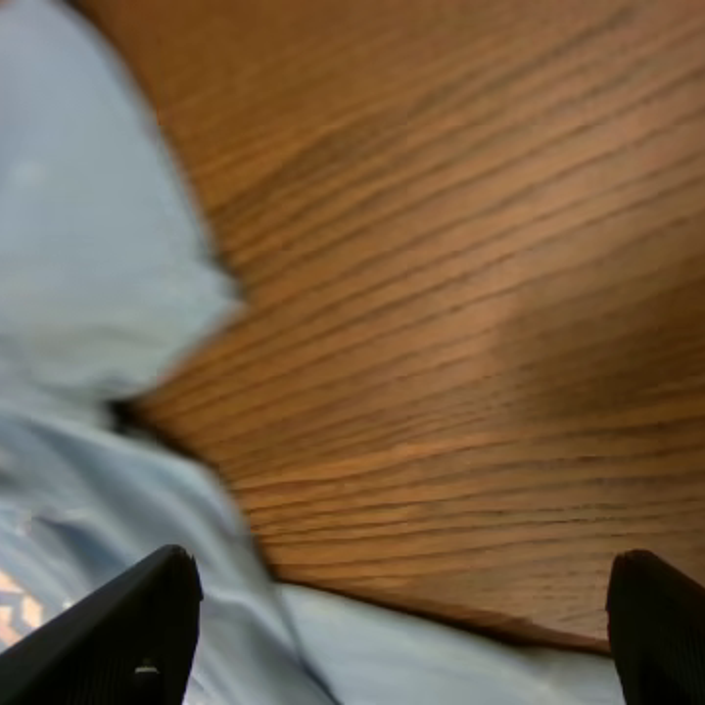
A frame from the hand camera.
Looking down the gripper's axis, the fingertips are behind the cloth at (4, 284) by two hundred six millimetres.
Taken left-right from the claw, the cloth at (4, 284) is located one hundred eighty-six millimetres left.
